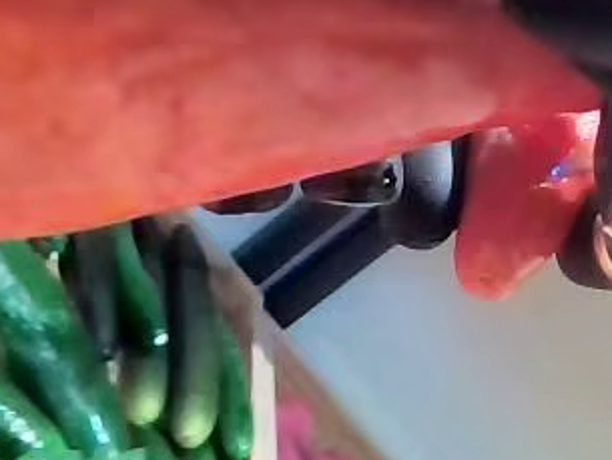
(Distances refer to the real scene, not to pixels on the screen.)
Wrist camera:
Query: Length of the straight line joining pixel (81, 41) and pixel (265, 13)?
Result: 27 millimetres
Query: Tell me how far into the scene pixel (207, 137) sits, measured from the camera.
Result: 91 millimetres
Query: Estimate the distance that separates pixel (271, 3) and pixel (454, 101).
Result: 33 millimetres
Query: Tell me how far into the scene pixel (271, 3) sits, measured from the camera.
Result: 82 millimetres
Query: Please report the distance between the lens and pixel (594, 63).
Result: 74 millimetres
